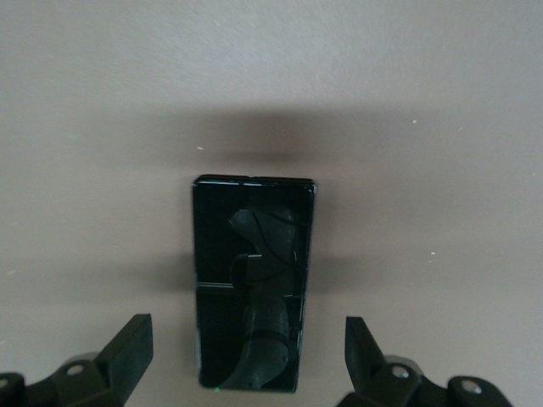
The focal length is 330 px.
- viewer distance to the spot at pixel (257,210): 19 cm
- measured distance the phone at (253,283) to the spot at pixel (348,35): 15 cm
- range the spot at pixel (310,177) to the spot at pixel (318,206): 2 cm
- the phone at (253,283) depth value: 20 cm
- range the spot at pixel (424,365) to the spot at pixel (257,210): 18 cm
- the spot at pixel (310,177) camera distance: 20 cm
- more distant: the spot at pixel (403,70) or the spot at pixel (424,365): the spot at pixel (424,365)
- far object the spot at pixel (348,35) vs the spot at pixel (224,293): the spot at pixel (224,293)
